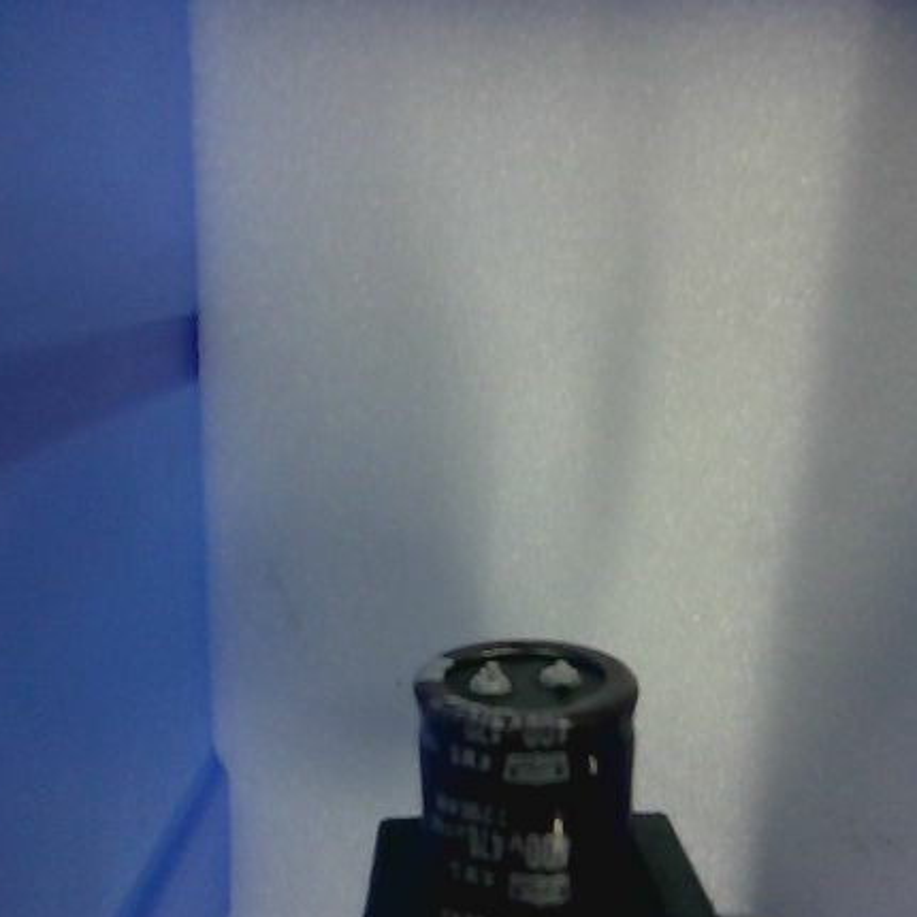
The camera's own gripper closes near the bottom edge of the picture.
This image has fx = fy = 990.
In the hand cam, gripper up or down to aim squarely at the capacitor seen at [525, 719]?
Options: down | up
up
